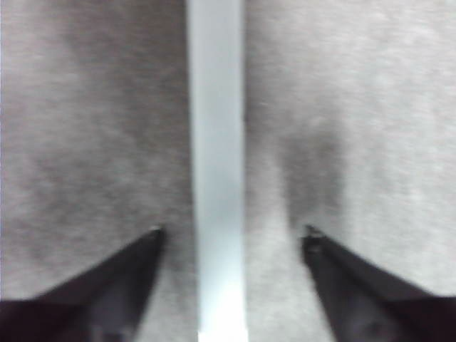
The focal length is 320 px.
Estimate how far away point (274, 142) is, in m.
0.147
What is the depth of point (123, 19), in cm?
13.6
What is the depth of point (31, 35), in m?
0.129
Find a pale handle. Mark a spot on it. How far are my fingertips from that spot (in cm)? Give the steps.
Where the fingertips would meet: pixel (235, 249), depth ~ 12.3 cm
Pale handle: pixel (217, 172), depth ~ 12.4 cm
Ahead = object depth - fingertip depth = 12.4 - 12.3 = 0.1 cm
Right of the fingertips ~ -0.7 cm
Down from the fingertips ~ -2.9 cm
Total distance = sqrt(ahead**2 + right**2 + down**2) = sqrt(0.1**2 + (-0.7)**2 + (-2.9)**2) = 3.0 cm
